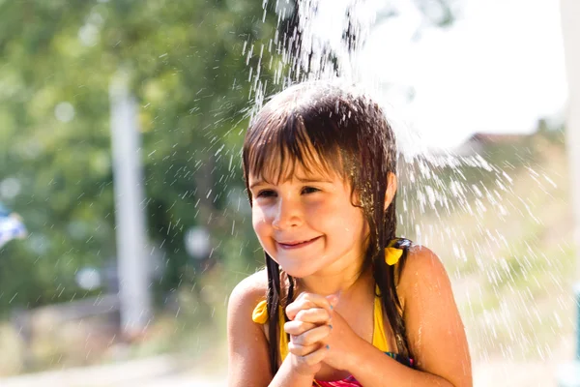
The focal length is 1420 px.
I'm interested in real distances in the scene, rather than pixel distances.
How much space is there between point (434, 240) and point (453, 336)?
551 centimetres

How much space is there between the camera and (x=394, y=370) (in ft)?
10.3

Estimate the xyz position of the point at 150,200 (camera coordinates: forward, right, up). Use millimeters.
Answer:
(24009, -2365, -123)

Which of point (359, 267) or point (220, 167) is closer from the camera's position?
point (359, 267)

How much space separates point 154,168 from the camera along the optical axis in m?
23.2

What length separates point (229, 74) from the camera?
12.2m

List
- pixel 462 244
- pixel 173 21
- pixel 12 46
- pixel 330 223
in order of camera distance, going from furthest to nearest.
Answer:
pixel 12 46, pixel 173 21, pixel 462 244, pixel 330 223

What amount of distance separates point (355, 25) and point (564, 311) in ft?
15.9

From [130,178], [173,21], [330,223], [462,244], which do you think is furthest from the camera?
[130,178]

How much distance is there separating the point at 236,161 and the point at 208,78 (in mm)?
1032

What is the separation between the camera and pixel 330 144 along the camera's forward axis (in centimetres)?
322

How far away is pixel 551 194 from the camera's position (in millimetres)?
12256

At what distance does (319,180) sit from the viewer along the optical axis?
10.5ft

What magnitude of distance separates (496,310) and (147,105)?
28.4ft

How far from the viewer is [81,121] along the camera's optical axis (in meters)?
24.3

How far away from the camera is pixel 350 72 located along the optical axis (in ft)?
16.6

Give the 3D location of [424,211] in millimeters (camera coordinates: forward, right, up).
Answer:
(6243, 594, -79)

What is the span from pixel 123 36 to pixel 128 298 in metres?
6.78

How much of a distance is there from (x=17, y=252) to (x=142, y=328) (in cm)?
486

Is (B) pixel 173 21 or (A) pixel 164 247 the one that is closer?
(B) pixel 173 21

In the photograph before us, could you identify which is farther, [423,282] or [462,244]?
[462,244]

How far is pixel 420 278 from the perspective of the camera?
3.39m

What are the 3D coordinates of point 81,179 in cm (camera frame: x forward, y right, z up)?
(2517, -370, 25)
